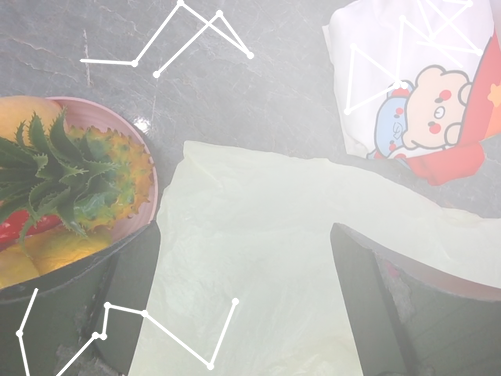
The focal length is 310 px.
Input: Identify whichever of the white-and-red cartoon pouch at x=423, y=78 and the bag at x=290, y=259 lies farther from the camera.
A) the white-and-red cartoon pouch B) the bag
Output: A
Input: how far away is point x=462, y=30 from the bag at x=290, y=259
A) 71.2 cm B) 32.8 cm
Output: B
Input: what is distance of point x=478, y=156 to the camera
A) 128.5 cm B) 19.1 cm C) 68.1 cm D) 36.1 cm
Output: D
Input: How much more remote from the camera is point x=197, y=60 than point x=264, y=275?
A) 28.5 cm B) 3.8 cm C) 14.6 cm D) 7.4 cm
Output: C
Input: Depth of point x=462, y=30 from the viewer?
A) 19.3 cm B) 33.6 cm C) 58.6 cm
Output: B
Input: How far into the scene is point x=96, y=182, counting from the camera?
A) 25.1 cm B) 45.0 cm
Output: A
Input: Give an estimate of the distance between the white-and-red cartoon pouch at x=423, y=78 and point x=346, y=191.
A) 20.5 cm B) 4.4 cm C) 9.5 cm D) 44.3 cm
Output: A
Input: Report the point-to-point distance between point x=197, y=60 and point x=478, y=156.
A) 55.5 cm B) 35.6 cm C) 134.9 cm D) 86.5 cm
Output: B
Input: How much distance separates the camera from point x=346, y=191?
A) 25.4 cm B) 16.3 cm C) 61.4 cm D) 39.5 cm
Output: A
